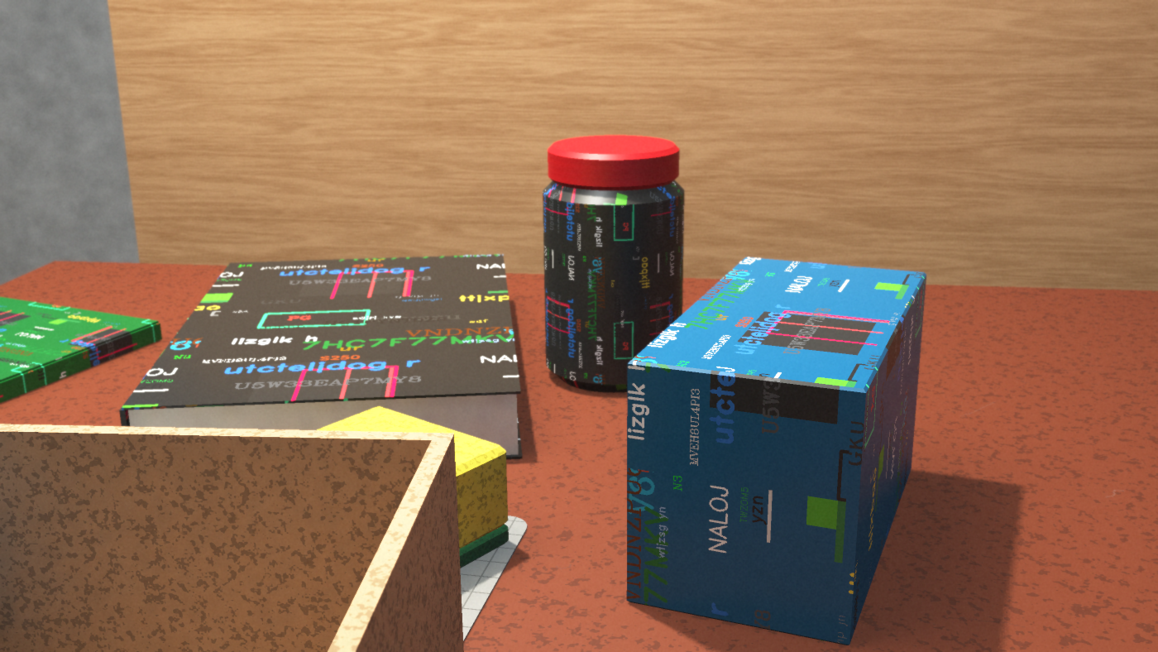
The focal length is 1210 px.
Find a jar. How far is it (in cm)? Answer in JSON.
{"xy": [610, 254], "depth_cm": 49.9}
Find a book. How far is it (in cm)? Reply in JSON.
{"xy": [342, 348], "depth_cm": 49.8}
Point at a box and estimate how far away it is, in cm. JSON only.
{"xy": [773, 445], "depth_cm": 32.3}
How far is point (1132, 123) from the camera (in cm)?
76.2
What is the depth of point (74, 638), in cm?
30.3
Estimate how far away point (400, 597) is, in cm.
22.8
